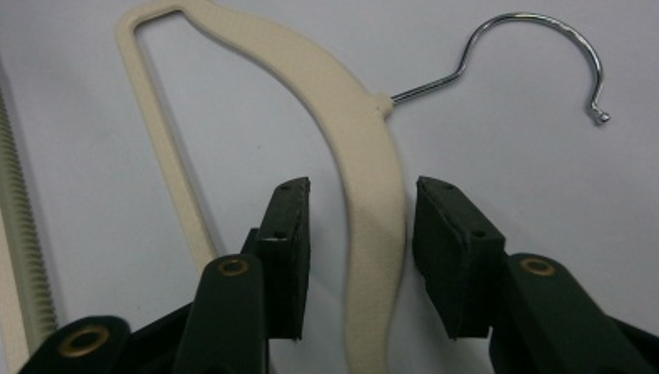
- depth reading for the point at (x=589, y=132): 11.7 centimetres.
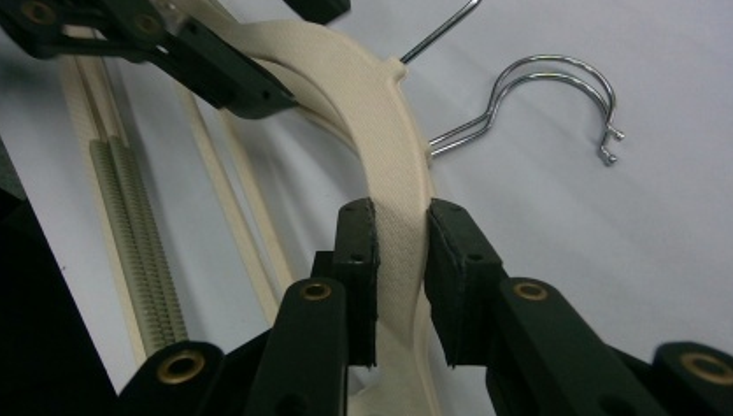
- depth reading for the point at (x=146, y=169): 17.5 centimetres.
